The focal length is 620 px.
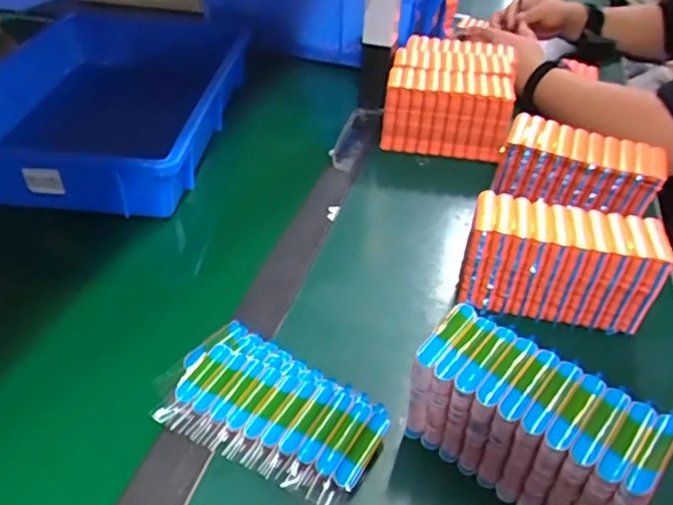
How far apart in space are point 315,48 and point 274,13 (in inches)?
3.60

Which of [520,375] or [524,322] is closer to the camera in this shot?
[520,375]

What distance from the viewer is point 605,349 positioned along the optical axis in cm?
57.6

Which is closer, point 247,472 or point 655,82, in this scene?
point 247,472

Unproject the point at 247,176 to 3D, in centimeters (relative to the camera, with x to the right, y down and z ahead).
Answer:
(-11.6, -9.9, 80.6)

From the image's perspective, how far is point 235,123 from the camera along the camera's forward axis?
900 millimetres

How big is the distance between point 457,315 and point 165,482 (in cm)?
23.0

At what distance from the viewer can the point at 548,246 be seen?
508mm

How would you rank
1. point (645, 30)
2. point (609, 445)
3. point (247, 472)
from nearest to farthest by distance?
point (609, 445)
point (247, 472)
point (645, 30)

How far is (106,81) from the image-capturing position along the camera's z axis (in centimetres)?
102.7

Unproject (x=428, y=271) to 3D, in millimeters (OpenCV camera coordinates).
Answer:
(92, 19, 626)

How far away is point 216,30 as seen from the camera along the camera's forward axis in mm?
1003

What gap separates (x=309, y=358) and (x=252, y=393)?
65mm

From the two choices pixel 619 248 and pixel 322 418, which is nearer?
pixel 322 418

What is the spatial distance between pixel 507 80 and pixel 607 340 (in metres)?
0.39

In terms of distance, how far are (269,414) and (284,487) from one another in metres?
0.06

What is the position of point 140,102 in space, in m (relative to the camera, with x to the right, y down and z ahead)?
(-0.334, -0.255, 1.050)

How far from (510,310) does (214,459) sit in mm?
299

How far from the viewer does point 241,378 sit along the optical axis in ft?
1.56

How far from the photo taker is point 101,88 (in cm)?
102.6

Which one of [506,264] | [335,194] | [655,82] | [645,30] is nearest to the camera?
[506,264]

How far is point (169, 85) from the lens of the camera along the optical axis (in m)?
1.05

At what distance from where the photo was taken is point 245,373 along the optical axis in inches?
18.93
